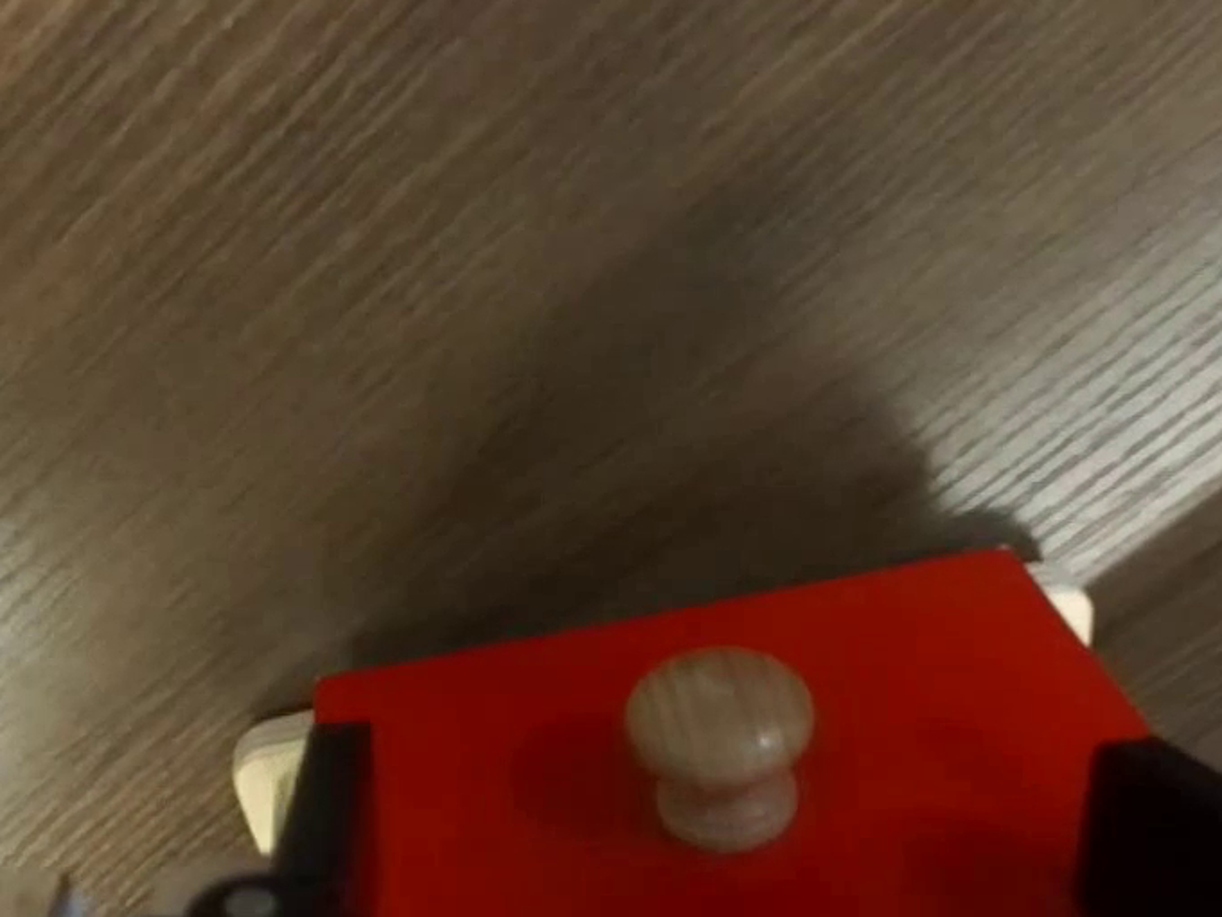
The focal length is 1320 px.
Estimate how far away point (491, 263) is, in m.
0.20
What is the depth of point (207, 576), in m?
0.23
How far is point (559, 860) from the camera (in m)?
0.18
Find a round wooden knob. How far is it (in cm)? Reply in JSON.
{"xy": [721, 721], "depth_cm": 17.1}
